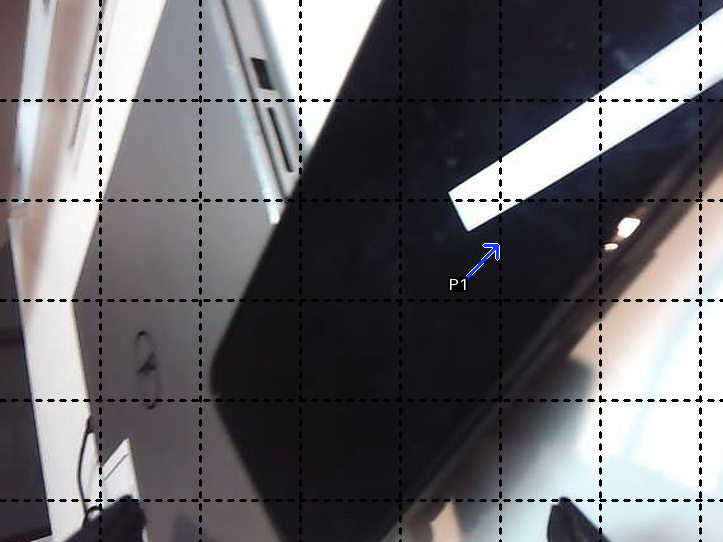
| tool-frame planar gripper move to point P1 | Right 25 millimetres, then up 36 millimetres |
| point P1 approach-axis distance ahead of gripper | 28 millimetres |
